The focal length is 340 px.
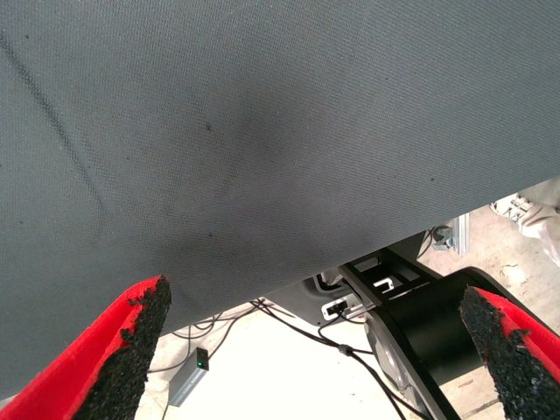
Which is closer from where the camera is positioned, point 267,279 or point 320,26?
point 320,26

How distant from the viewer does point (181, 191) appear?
0.438 ft

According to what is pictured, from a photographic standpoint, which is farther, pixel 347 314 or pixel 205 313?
pixel 347 314

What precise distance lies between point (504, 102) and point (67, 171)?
0.184m

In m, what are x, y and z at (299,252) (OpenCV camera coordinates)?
(0.006, 0.018, 0.159)

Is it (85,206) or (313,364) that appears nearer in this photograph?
(85,206)

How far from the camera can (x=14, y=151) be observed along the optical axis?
0.114 metres

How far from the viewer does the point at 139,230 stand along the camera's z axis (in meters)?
0.136

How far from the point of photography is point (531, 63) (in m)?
0.148

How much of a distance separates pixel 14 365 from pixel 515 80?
9.97 inches

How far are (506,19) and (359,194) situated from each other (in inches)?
3.64

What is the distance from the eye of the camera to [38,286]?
135mm

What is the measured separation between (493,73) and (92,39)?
15.6cm

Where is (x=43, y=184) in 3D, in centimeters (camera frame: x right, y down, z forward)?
(-8.7, -1.0, 12.0)

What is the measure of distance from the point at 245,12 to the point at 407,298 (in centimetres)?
43.2

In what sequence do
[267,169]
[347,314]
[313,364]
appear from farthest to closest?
[313,364] → [347,314] → [267,169]

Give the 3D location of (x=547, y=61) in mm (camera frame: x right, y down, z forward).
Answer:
(117, -68, 150)

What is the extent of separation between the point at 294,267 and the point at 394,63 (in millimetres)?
97

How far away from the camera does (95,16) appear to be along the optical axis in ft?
0.342

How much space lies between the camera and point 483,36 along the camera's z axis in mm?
138

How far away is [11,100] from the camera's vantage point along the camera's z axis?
10.8 centimetres

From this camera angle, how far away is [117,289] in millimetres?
144

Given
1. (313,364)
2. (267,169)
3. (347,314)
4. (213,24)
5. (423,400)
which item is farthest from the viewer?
(313,364)
